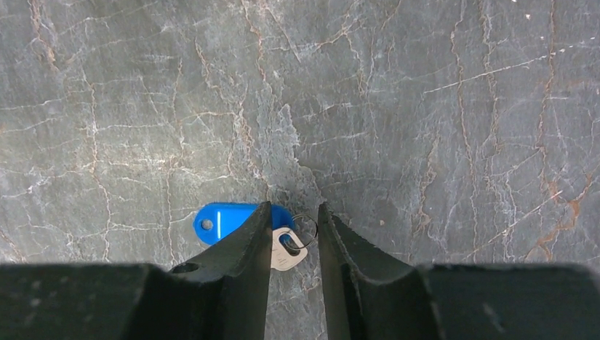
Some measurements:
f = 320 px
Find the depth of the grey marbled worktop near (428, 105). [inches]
6.0 inches
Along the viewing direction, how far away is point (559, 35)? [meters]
0.150 meters
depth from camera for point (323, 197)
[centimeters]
15.7 centimeters
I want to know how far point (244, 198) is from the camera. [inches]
6.1 inches
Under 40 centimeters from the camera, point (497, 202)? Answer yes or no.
yes
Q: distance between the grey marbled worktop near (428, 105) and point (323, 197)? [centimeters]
6.7 centimeters
